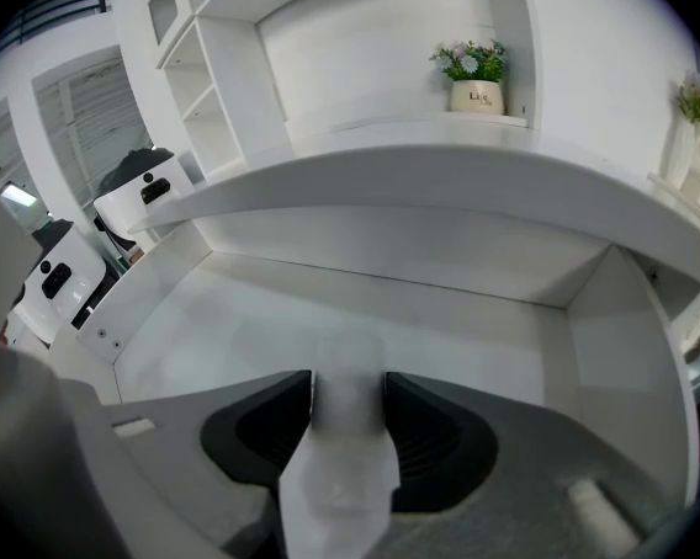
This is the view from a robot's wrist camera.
depth of the spot at pixel (226, 340)
In centimeters, please. No need to be exact. Answer: Approximately 16 cm
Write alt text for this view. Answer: A robot gripper reaches over an empty white drawer beneath a shelf with a potted flower arrangement.
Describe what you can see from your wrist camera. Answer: My dark-padded gripper jaws are in the foreground, with a whitish object between them, over an open, empty white drawer. Behind the drawer are white shelves with a pot of blue and white flowers and green leaves. To the left are two white machines with black details, and part of another plant shows at the right edge.
What depth would a depth sensor at the camera report for the pale drawer floor at pixel (450, 328) (centimeters)? No need to be exact. Answer: Approximately 13 cm
is the spot at pixel (186, 307) closer than 40 cm to the camera Answer: Yes
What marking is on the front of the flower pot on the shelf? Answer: Dark lettering
